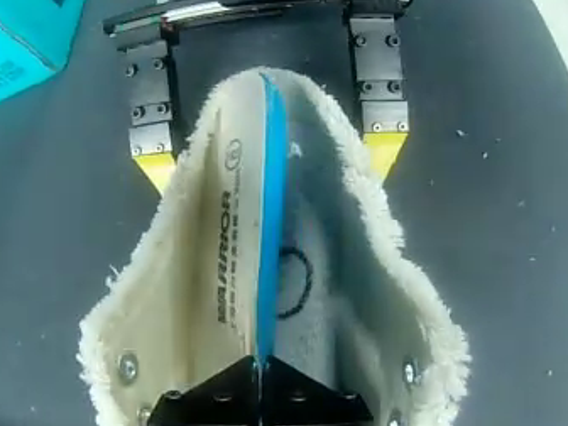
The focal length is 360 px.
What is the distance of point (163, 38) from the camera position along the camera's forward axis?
0.138 metres

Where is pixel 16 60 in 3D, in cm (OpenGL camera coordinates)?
(-18.6, 11.3, -18.3)

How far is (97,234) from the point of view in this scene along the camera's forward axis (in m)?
0.189

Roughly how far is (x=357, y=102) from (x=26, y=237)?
220 millimetres

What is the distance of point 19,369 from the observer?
17.9 centimetres

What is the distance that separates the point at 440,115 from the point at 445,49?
0.049 m

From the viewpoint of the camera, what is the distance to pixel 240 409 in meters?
0.081

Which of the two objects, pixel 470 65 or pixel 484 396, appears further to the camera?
pixel 470 65

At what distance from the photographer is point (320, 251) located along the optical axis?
0.544 ft

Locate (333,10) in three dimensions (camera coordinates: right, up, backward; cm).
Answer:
(3.3, 12.9, -20.0)

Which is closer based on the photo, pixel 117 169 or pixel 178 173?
pixel 178 173

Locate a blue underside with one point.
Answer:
(273, 186)

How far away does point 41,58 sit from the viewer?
0.634 feet

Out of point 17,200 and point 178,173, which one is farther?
point 17,200

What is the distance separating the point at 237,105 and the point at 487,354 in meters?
0.174

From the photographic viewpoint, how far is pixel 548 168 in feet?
0.550

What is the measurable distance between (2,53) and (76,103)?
0.237ft

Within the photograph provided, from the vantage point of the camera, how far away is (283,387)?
0.092 metres
